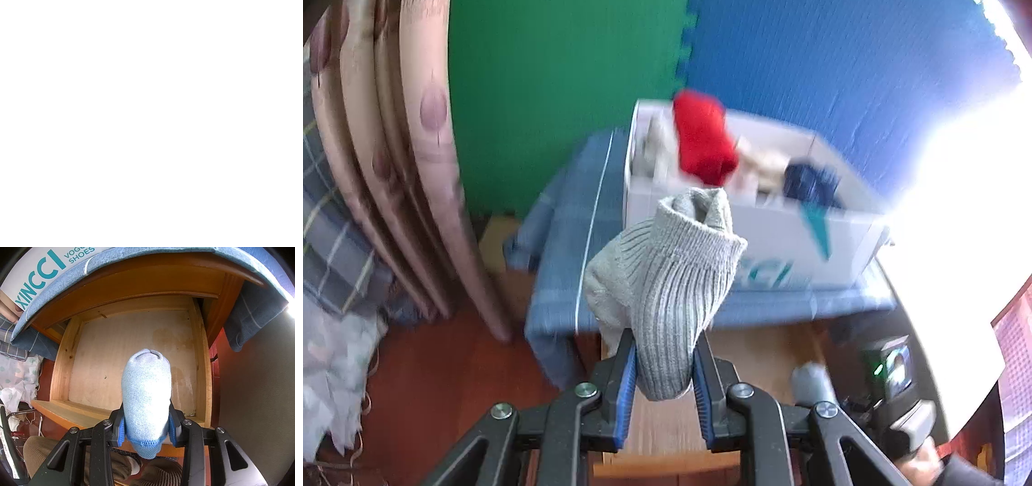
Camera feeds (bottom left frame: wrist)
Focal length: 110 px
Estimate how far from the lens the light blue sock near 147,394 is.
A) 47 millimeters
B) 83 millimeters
B
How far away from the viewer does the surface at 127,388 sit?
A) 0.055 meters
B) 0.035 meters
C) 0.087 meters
C
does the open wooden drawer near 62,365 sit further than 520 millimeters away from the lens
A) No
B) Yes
A
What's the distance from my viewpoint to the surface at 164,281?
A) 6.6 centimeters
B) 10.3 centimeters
B
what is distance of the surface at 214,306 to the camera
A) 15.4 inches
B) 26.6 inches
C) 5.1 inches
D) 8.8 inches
C
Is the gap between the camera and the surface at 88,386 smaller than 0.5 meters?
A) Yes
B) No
A
